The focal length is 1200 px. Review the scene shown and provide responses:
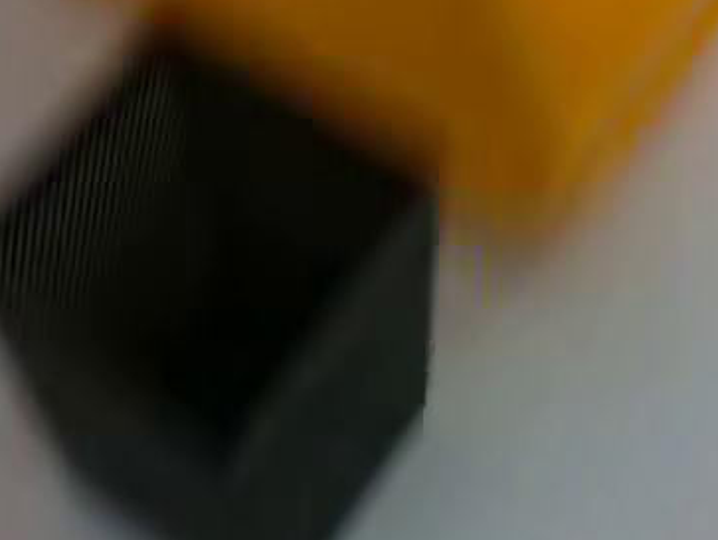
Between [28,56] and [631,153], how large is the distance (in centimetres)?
16.0

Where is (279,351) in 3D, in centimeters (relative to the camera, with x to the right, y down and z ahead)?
(-1.9, 2.0, 29.3)

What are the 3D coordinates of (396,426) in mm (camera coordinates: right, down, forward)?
(9, 36, 275)

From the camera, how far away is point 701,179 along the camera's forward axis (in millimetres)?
309

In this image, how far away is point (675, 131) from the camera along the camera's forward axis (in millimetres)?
314

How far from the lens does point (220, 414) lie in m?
0.286

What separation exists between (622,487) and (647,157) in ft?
0.281

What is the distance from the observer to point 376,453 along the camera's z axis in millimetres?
272

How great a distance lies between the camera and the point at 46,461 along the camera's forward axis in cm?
28.3

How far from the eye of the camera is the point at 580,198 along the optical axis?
308 millimetres

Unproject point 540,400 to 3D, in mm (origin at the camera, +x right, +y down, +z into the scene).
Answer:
(43, 31, 288)

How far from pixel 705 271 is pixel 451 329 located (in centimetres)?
6.4

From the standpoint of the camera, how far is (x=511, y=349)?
29.3cm

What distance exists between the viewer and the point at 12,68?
317 millimetres

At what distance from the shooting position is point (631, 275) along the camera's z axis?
11.79 inches
